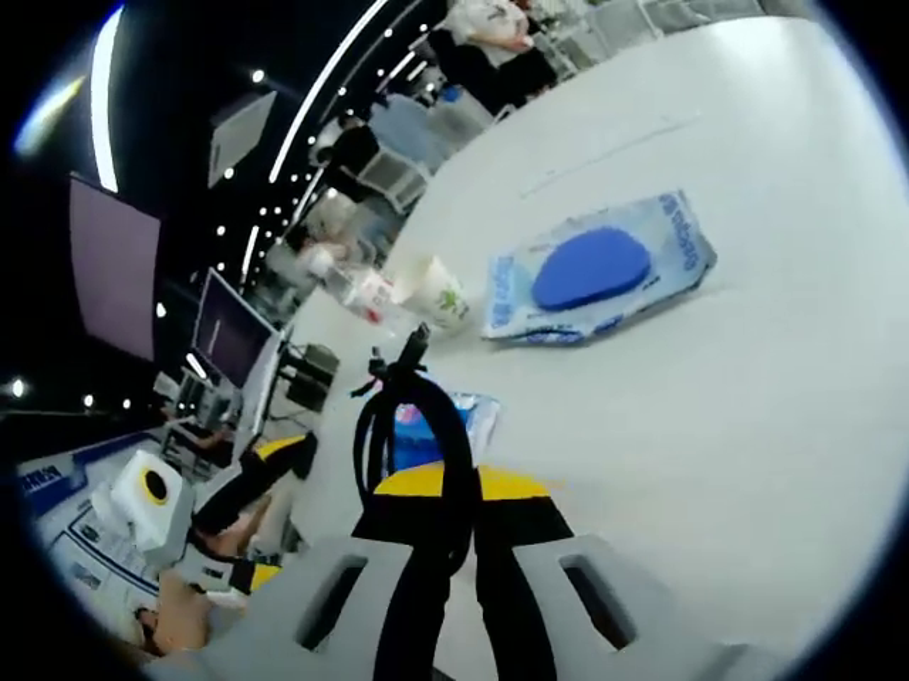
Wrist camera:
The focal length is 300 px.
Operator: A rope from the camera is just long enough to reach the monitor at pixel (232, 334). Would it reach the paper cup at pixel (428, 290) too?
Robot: Yes
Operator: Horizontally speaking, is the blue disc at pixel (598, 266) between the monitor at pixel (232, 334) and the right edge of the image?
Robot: Yes
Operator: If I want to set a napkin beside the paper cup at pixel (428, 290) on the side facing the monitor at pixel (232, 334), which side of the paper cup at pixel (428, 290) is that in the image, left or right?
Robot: Left
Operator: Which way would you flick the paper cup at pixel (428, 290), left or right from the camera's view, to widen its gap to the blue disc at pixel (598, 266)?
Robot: Left
